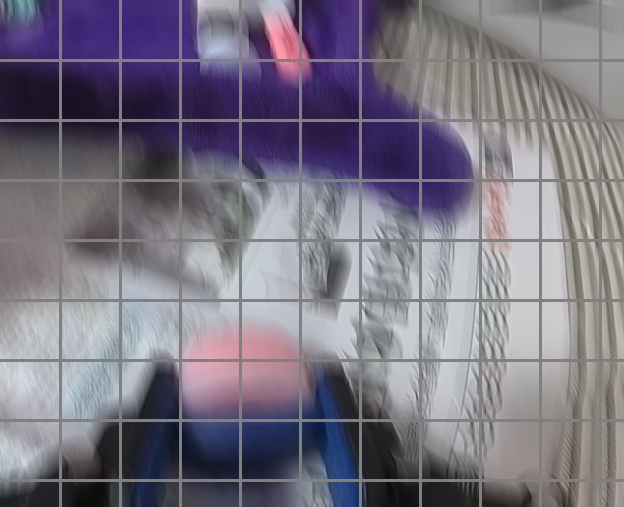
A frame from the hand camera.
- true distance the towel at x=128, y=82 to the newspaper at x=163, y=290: 8 cm
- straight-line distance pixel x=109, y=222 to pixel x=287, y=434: 10 cm
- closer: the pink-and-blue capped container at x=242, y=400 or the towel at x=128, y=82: The pink-and-blue capped container
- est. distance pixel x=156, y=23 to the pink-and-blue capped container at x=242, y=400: 24 cm
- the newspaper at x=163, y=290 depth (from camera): 14 cm
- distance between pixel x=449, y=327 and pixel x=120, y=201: 13 cm
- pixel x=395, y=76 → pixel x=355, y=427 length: 20 cm
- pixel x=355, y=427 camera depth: 9 cm
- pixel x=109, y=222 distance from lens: 16 cm
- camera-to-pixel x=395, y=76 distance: 23 cm
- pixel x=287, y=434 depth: 10 cm
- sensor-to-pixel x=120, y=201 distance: 16 cm
